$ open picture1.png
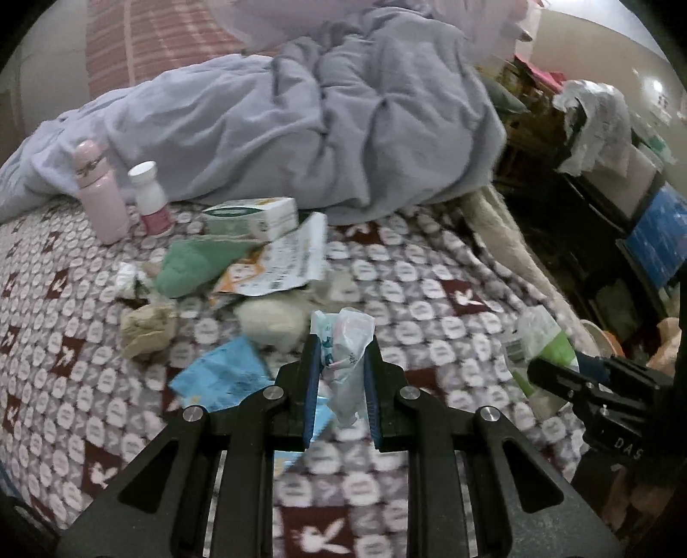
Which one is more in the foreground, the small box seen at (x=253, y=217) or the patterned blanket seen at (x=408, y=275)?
small box
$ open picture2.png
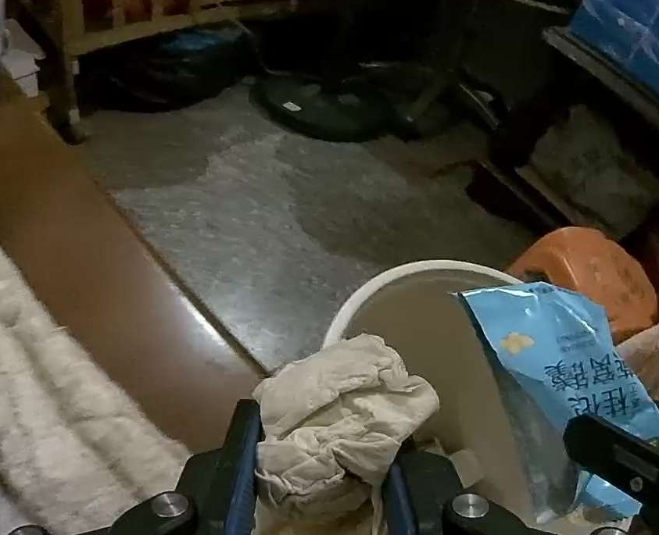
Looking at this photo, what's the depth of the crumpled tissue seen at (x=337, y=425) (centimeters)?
10
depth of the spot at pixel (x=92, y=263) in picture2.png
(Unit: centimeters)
21
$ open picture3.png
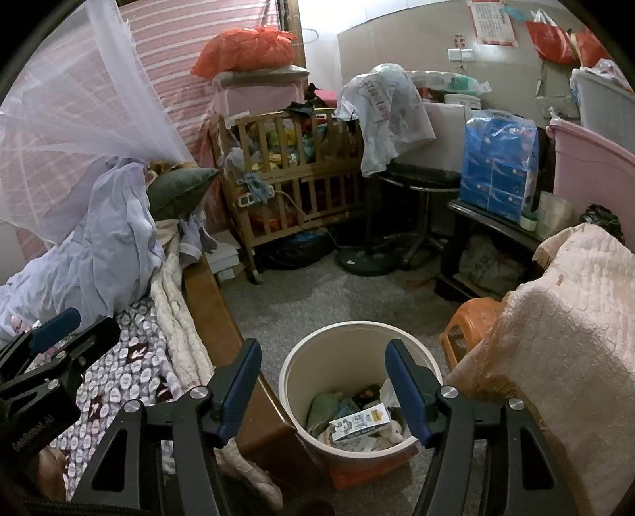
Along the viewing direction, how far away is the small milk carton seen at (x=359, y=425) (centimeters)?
41
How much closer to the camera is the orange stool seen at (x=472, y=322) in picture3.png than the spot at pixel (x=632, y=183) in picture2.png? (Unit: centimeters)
16
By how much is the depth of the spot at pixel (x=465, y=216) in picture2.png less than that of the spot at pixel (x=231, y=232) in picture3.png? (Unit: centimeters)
41
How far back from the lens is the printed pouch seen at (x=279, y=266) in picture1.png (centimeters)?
23
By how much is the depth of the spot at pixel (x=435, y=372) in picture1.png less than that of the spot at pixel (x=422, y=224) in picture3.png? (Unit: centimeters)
105
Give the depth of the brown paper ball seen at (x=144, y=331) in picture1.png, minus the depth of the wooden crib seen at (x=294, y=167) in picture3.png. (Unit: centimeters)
-90
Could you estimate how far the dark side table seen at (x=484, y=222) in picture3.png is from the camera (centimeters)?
68
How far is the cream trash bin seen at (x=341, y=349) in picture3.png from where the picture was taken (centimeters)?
48
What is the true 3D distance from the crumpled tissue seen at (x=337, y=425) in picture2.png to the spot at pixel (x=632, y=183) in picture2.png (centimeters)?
95
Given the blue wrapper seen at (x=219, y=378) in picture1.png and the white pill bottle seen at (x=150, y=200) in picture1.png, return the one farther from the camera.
white pill bottle
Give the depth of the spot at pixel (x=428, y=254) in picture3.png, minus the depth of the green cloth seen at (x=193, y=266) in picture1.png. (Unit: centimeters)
107
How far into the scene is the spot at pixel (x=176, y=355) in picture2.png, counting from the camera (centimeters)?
19
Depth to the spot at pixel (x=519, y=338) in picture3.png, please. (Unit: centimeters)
32
